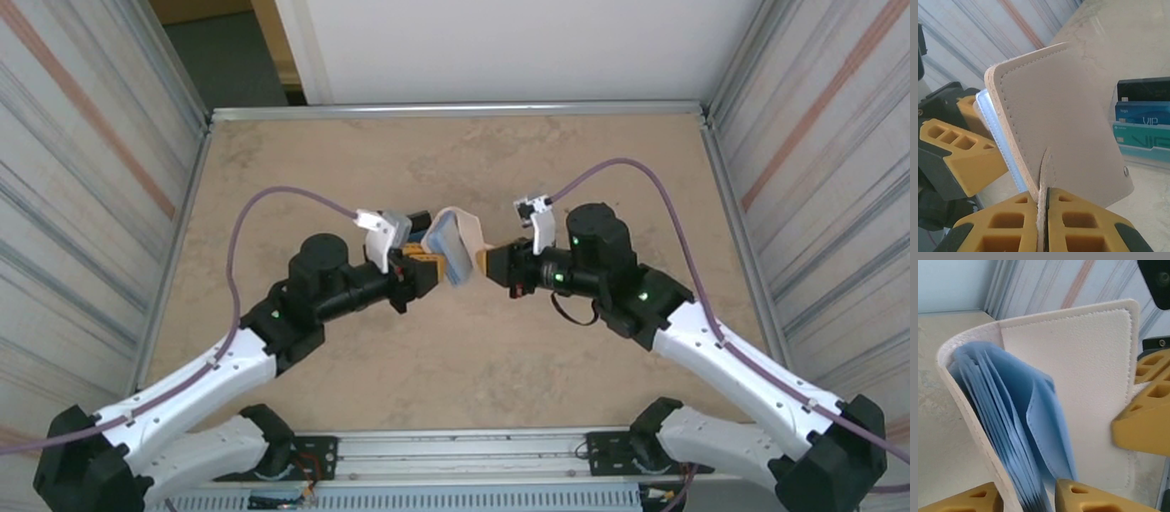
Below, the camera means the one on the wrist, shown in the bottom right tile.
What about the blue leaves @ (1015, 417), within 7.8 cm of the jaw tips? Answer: Yes.
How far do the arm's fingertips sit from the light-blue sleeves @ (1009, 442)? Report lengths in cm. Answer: 2.9 cm.
